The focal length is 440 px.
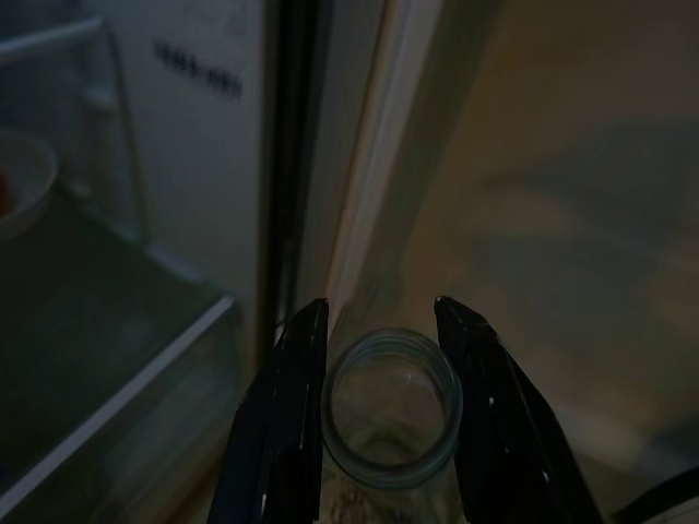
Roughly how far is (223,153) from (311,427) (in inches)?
11.13

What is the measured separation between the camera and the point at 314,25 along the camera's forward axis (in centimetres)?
23.3

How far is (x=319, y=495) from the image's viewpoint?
80 mm

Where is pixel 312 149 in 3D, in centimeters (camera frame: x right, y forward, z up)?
(-2.3, 27.6, 7.2)

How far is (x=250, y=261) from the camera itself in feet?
1.268

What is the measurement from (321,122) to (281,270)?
0.153 metres

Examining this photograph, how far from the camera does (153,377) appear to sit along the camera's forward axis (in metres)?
0.364

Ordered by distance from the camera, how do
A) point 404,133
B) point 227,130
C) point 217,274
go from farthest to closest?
point 217,274 > point 227,130 > point 404,133

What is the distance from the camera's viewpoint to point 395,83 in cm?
20.8

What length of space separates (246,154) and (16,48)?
142mm

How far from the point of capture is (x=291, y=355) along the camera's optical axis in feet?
0.273

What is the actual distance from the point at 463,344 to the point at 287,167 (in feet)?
0.795

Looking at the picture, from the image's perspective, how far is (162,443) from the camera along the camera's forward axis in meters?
0.492

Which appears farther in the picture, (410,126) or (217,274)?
(217,274)

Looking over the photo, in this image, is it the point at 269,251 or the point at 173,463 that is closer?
the point at 269,251

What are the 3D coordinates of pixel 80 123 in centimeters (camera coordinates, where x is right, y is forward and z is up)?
(-23.4, 37.8, 12.2)

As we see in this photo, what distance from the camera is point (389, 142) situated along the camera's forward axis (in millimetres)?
226
